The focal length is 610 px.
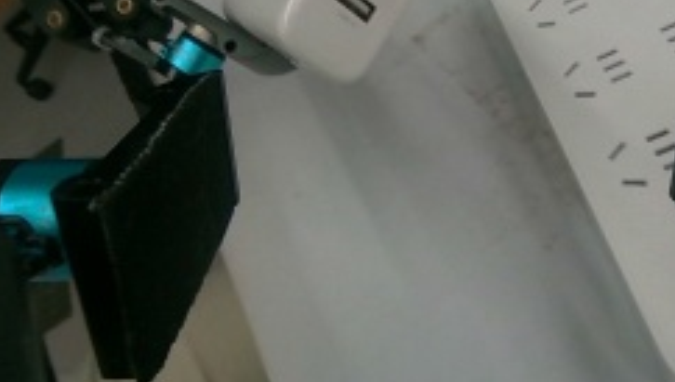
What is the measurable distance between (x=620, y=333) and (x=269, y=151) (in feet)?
0.644

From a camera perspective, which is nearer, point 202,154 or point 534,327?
point 202,154

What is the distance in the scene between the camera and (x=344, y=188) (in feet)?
0.949

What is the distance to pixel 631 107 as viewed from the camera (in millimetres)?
202

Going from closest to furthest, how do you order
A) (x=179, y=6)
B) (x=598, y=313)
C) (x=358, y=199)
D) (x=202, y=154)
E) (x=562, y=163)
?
(x=202, y=154) → (x=179, y=6) → (x=598, y=313) → (x=562, y=163) → (x=358, y=199)

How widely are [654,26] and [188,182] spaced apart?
7.62 inches

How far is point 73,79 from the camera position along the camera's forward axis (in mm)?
2181

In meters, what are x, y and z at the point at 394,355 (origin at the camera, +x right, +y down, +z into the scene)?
(0.023, 0.062, 0.235)

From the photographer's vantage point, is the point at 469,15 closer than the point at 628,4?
No

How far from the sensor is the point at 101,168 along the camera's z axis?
8.3cm

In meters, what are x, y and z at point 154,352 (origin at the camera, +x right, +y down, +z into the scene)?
(-0.024, 0.022, 0.088)

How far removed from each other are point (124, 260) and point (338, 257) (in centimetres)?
19.4

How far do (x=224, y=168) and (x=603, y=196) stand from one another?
0.438 feet

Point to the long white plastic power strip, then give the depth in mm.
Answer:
(668,98), 197 mm

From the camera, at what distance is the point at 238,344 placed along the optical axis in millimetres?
427

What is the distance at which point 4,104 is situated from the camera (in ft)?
7.712

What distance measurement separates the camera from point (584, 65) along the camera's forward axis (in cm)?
22.1

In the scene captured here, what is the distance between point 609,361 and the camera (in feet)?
0.640
